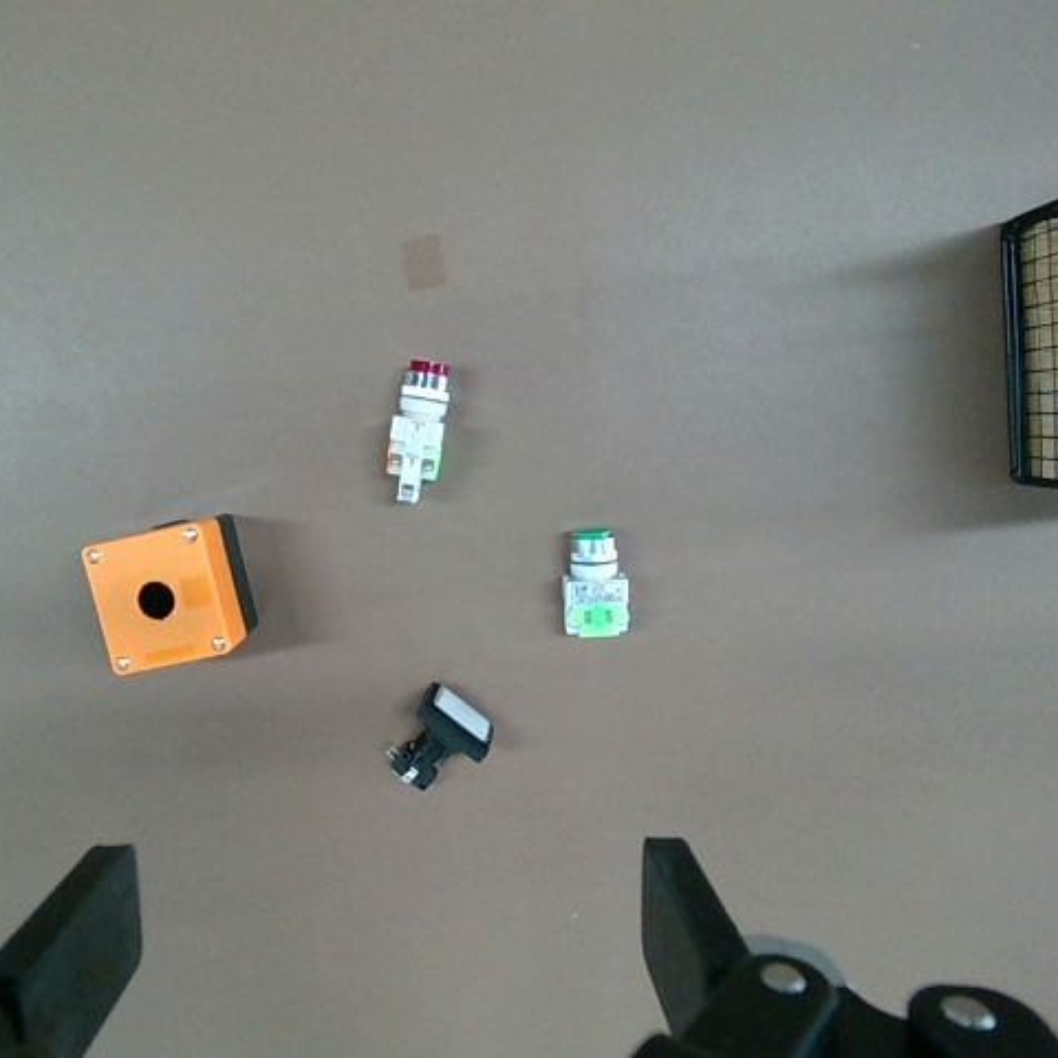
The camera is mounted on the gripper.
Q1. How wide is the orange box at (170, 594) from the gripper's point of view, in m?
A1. roughly 0.086 metres

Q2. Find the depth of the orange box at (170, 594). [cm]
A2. Somewhere near 50.0 centimetres.

